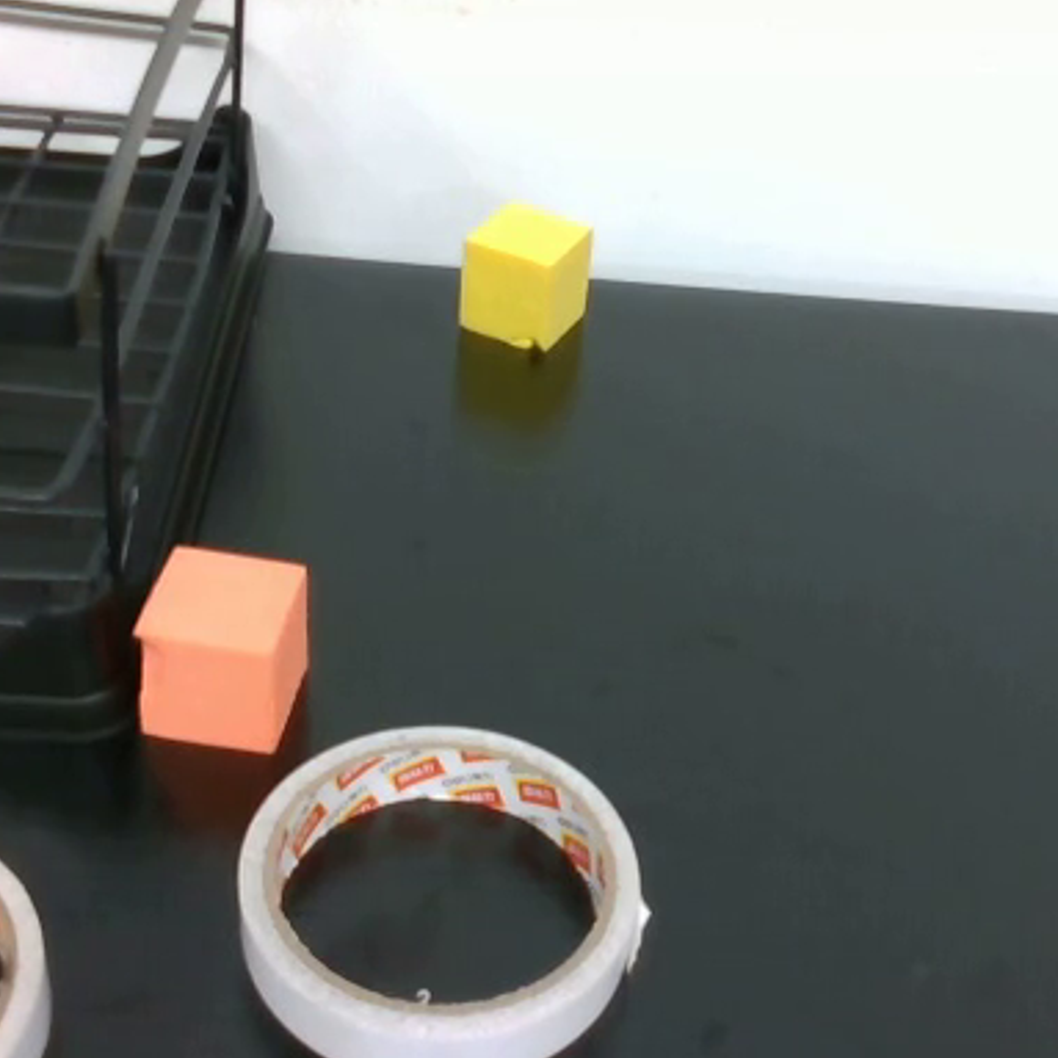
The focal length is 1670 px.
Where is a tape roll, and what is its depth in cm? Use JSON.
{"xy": [371, 1034], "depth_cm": 35.3}
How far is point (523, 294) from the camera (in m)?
0.59
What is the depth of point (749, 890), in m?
0.41
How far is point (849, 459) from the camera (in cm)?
56.1
